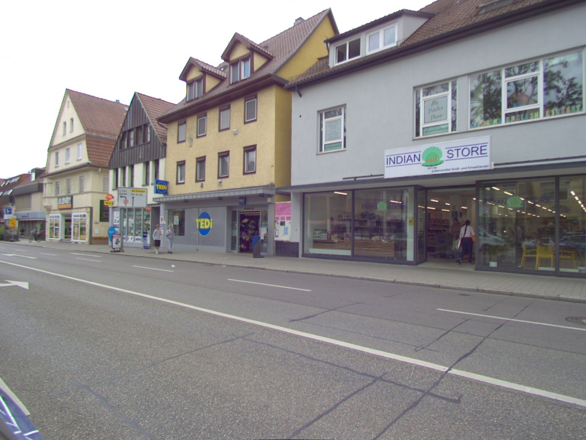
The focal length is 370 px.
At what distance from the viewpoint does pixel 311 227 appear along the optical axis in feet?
58.1

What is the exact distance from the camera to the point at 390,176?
13.1 m

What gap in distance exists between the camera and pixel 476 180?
12663 millimetres

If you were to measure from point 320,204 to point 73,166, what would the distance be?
29643 mm

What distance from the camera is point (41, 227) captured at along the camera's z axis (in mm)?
49968

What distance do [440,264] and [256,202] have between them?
938 centimetres

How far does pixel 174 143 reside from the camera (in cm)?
2461

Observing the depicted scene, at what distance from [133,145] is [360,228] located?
62.3ft

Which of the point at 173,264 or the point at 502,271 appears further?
the point at 173,264

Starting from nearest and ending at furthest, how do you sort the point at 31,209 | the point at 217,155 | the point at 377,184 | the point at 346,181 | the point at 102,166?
the point at 377,184, the point at 346,181, the point at 217,155, the point at 102,166, the point at 31,209

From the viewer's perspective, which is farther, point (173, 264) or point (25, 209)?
point (25, 209)

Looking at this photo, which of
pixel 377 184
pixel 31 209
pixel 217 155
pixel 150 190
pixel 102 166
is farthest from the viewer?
pixel 31 209

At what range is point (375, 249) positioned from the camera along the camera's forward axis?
50.9 ft

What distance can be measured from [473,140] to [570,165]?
8.60 ft

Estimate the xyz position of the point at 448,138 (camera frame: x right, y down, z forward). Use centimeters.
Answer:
(545, -277, 1281)

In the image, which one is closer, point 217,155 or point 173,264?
point 173,264

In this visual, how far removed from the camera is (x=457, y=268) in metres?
12.8

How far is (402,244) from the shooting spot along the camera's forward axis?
47.0ft

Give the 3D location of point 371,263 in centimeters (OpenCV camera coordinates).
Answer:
(318, 169, 1473)

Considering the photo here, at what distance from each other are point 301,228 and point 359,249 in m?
2.88

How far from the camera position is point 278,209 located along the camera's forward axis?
18.0 metres

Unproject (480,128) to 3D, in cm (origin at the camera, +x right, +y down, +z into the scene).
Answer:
(625, -294, 1216)

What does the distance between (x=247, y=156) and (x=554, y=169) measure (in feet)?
45.5
